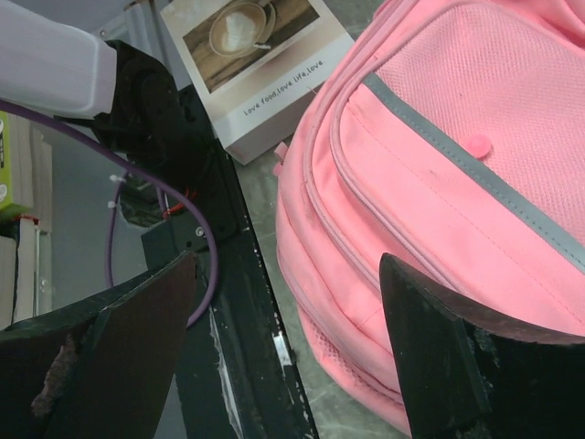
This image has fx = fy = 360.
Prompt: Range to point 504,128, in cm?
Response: around 21.2 centimeters

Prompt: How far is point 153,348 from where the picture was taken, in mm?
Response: around 106 millimeters

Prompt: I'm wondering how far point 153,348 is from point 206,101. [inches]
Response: around 12.2 inches

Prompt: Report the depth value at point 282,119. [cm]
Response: around 34.4 centimeters

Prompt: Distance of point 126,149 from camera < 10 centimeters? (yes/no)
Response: no

